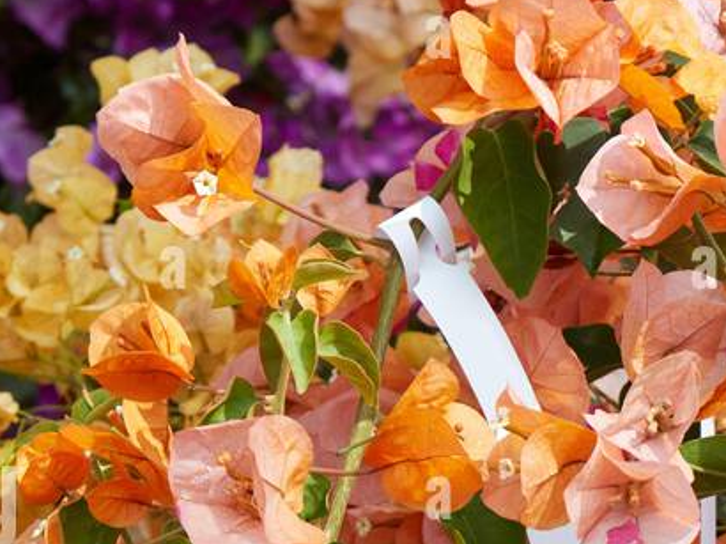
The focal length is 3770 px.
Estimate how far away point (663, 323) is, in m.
1.070
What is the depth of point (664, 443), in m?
1.053
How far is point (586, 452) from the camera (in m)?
1.062
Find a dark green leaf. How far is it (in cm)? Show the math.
Position in the image: (507, 199)
Opposite edges: (493, 123), (525, 295)
Size in the image = sqrt((525 - 493)**2 + (295 - 123)**2) = 175 px
Real size ~ 5.2 cm
Depth = focal length * real size / size in the image = 3770 * 5.2 / 175 = 112.0 cm
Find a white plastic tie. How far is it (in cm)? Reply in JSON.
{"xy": [493, 385], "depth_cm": 110.0}
